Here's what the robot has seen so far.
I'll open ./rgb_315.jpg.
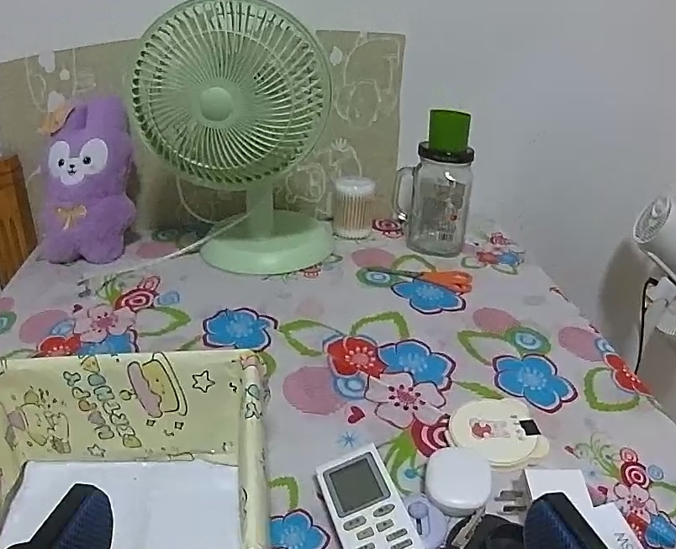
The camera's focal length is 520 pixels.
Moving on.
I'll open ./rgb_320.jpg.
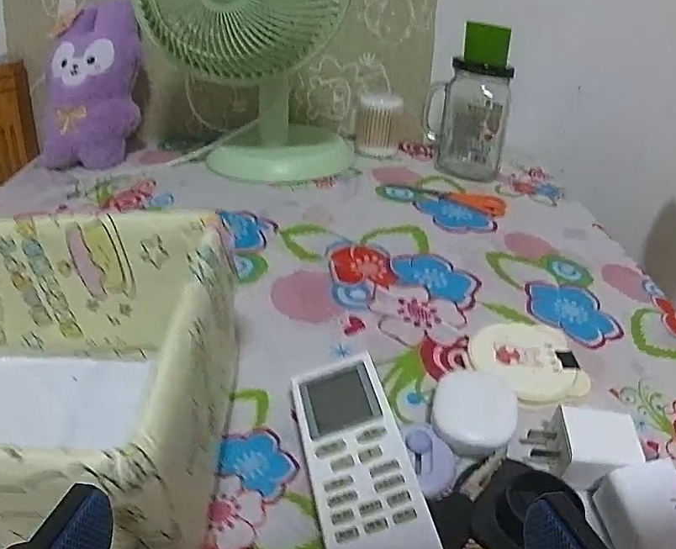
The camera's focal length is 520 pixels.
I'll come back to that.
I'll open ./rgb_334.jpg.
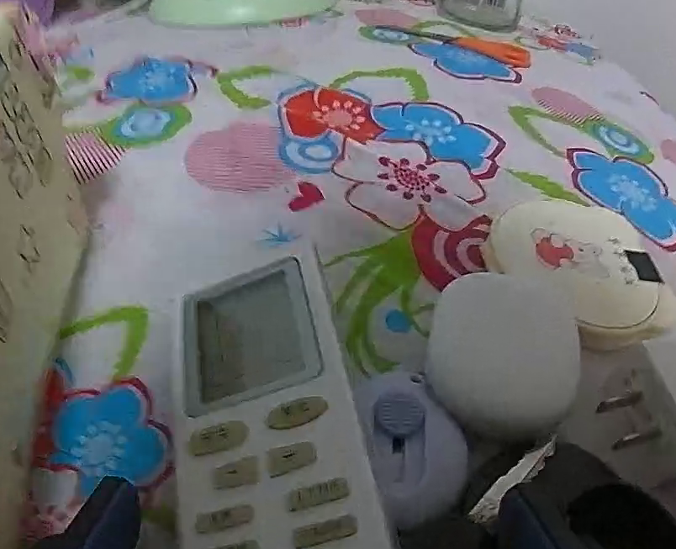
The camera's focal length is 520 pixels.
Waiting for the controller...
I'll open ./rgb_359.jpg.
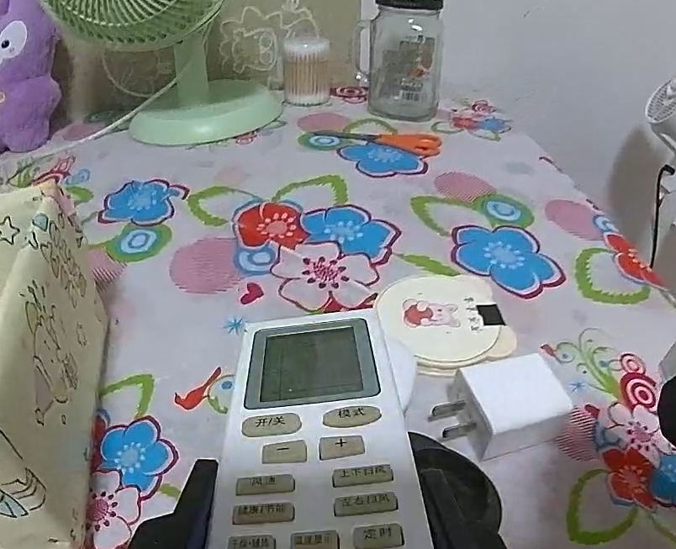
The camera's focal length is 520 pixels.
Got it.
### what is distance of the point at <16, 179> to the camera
46.2 cm.

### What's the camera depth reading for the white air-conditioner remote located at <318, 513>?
The camera is 9.1 cm from the white air-conditioner remote located at <318, 513>.

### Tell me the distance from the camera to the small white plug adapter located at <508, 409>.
I'd say 21.0 cm.

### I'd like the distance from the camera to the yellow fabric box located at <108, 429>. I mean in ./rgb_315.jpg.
31.1 cm from the camera.

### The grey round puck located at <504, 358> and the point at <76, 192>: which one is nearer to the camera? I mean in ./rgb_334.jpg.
The nearer one is the grey round puck located at <504, 358>.

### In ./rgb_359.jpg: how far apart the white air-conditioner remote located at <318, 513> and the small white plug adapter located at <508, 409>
~14.2 cm

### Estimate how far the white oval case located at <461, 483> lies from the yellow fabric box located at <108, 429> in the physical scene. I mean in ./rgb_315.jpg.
My estimate is 24.0 cm.

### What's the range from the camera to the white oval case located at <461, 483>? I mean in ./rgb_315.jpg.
Somewhere near 31.5 cm.

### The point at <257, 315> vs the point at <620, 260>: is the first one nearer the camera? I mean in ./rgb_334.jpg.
yes

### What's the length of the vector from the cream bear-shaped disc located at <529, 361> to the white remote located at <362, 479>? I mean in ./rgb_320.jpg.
approx 14.7 cm

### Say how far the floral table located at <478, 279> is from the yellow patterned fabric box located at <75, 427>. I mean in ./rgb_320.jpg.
They're about 30.1 cm apart.

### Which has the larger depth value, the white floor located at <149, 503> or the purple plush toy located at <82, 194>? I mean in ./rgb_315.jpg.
It's the purple plush toy.

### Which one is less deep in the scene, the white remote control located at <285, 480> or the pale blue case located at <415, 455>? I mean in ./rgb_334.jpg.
the white remote control

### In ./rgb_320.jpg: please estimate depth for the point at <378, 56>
Looks like 64.6 cm.

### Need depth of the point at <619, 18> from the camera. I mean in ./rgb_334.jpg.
It's about 53.8 cm away.

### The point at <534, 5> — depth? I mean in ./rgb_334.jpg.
Maybe 53.5 cm.

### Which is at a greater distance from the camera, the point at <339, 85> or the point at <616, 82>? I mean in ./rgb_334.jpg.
The point at <616, 82>, it's more distant.

